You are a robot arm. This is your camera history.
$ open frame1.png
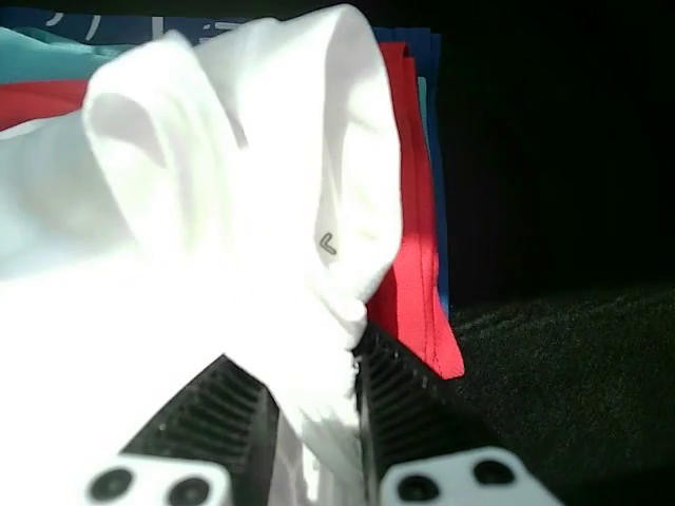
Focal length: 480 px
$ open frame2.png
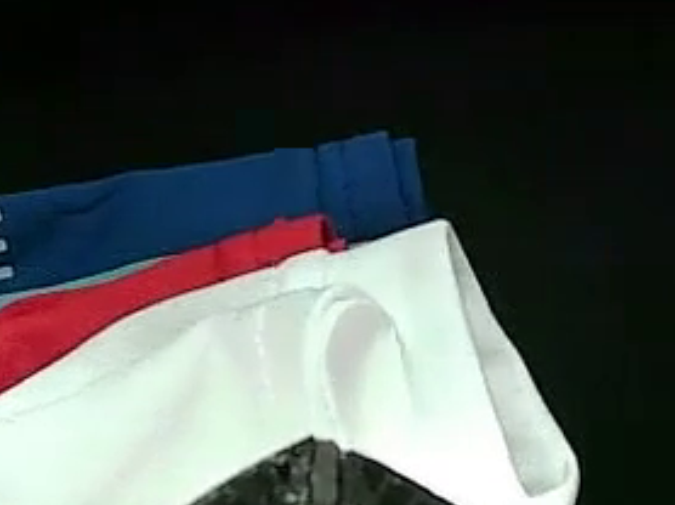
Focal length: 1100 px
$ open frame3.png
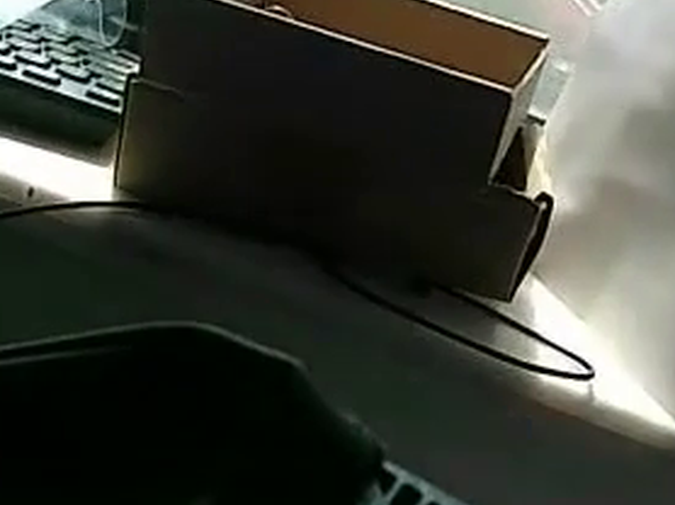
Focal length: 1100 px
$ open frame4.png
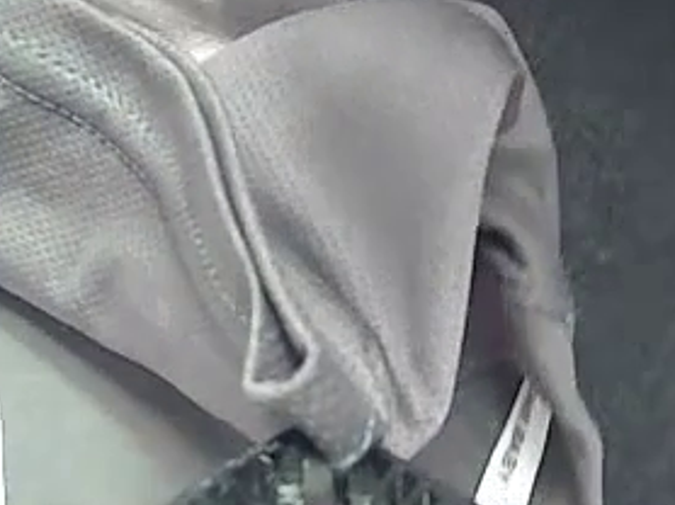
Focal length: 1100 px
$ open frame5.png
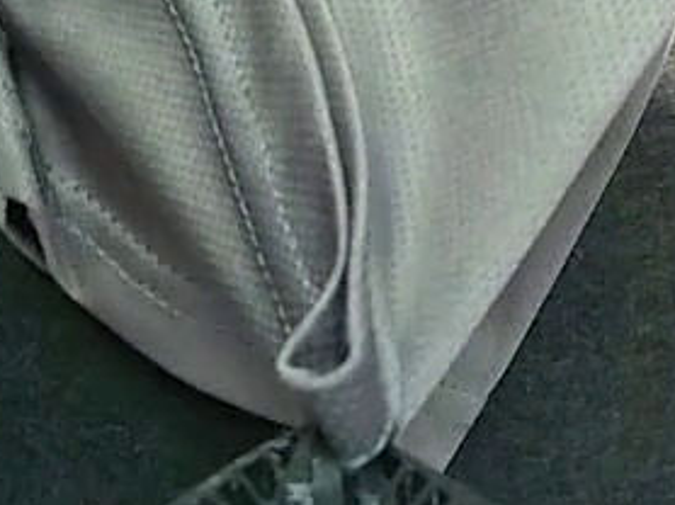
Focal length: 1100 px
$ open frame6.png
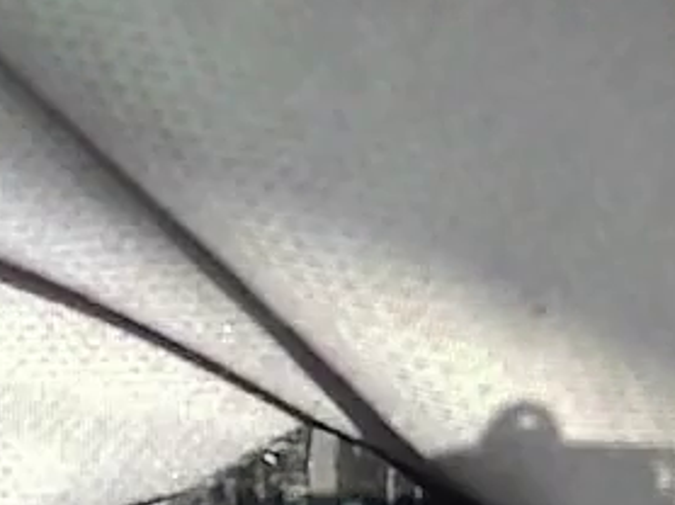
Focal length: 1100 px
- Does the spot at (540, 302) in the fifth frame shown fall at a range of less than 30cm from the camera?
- Yep.
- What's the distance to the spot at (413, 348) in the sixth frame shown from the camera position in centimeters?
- 12.6cm.
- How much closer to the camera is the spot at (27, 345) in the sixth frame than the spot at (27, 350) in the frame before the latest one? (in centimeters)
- 7.0cm.
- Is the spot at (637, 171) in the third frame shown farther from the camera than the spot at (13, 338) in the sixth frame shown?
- Yep.
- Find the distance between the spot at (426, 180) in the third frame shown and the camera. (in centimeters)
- 51.1cm.
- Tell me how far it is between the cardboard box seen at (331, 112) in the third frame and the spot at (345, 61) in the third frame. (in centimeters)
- 2.5cm.
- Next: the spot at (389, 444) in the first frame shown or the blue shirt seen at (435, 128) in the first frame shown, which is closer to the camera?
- The spot at (389, 444) in the first frame shown.
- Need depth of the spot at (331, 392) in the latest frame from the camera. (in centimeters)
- 14.1cm.
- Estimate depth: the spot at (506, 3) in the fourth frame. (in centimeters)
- 22.2cm.
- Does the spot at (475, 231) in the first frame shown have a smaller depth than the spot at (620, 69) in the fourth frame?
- Nope.
